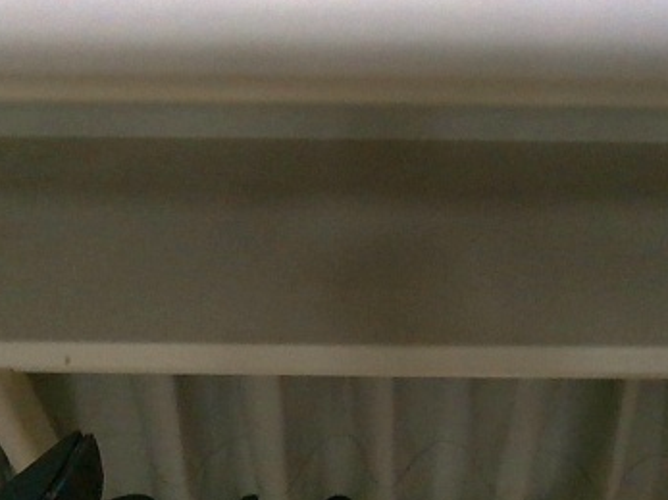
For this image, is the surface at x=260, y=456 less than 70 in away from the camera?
yes
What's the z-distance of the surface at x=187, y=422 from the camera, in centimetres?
about 79.0 cm
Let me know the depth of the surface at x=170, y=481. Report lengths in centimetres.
about 80.7 cm
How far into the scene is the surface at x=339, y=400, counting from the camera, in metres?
about 0.799 m
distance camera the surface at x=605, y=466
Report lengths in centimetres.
about 80.1 cm
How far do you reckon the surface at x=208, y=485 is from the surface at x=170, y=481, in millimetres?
about 52 mm
